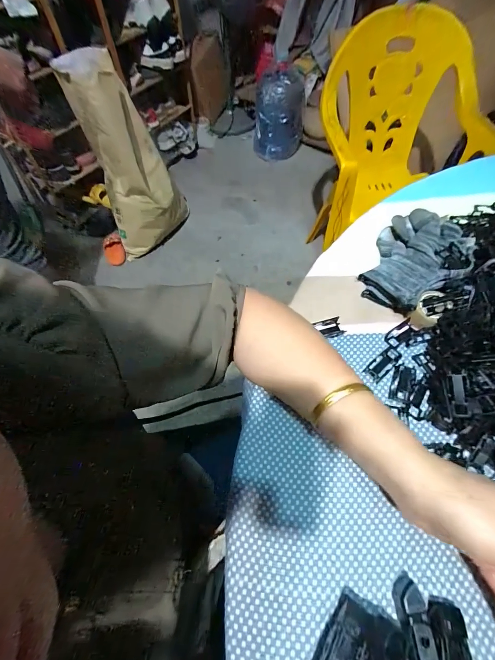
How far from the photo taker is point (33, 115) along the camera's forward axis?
137.9 centimetres

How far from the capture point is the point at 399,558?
0.230 metres

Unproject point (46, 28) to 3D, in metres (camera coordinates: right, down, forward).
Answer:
(-0.775, -1.159, 1.158)

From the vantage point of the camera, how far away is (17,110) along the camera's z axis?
1.357 m

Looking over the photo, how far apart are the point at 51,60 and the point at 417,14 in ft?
4.477

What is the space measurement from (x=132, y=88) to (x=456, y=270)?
2101 millimetres

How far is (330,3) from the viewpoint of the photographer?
1.881 metres

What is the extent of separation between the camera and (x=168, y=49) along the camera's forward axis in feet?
5.304

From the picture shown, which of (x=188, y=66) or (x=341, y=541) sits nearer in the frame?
(x=341, y=541)

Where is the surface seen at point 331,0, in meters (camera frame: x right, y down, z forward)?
(0.519, -2.028, 1.852)

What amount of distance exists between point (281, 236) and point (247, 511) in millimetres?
1706

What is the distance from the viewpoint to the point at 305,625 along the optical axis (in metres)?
0.213

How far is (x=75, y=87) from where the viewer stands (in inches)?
42.59

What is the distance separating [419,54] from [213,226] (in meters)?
1.181

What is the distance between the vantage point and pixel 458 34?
1010 millimetres

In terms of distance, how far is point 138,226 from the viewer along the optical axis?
1465 mm

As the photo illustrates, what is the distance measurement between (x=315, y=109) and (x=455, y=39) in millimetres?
1027

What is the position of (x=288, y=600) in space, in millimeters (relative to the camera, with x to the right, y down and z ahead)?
(30, 198, 220)

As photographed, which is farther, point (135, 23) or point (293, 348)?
point (135, 23)

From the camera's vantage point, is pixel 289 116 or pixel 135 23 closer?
pixel 135 23

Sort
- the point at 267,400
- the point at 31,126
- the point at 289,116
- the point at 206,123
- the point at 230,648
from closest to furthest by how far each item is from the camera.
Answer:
the point at 230,648 < the point at 267,400 < the point at 31,126 < the point at 289,116 < the point at 206,123

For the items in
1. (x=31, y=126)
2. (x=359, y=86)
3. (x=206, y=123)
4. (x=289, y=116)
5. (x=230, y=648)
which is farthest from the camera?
(x=206, y=123)

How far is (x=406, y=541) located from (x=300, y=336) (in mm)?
181
